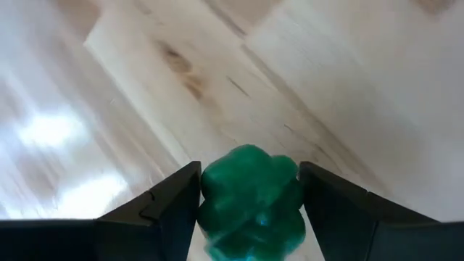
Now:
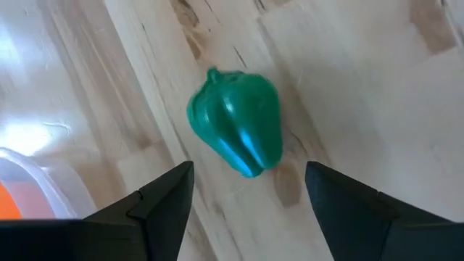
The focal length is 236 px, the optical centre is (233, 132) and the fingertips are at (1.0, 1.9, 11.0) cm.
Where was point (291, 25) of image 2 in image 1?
[275, 39]
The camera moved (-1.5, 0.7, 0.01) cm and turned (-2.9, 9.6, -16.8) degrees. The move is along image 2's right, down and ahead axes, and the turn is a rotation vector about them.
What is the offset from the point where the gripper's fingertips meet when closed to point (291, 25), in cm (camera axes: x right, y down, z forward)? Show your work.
Same point in image 1: (275, 39)
Lens distortion: small
Without the rotation = (275, 39) rotated by (2.9, -9.6, 16.8) degrees = (263, 38)
Parallax in x = 263 - 291 = -28 px
Pixels from centre = 263 - 233 = 30 px
Depth = (focal length · move right - pixels from centre · move ahead) / parallax = (236 · (-1.5) - 30 · 0.01) / (-28) = (-354 - 0.3) / (-28) = -354.3 / (-28) = 12.7 cm
Right of the camera = (x - centre x) · depth / focal length = (291 - 233) · 12.7 / 236 = 3.1 cm
Down from the camera = (y - centre y) · depth / focal length = (25 - 132) · 12.7 / 236 = -5.8 cm
From the fingertips = (right, down, depth) - fingertips = (3.1, -5.8, 12.7) - (1.0, 1.9, 11.0) = (2.1, -7.7, 1.7) cm
Between the fingers? no
